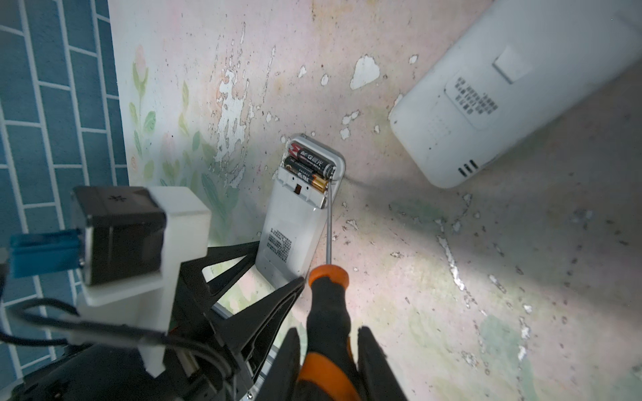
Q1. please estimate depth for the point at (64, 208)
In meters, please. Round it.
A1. 0.41 m.

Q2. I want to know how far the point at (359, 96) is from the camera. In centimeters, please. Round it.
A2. 15 cm.

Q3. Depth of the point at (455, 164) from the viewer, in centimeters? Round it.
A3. 12 cm.

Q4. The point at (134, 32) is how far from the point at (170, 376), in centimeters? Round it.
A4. 43 cm.

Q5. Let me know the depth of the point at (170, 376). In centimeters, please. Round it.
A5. 13 cm.

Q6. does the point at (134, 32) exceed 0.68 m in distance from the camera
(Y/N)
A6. N.

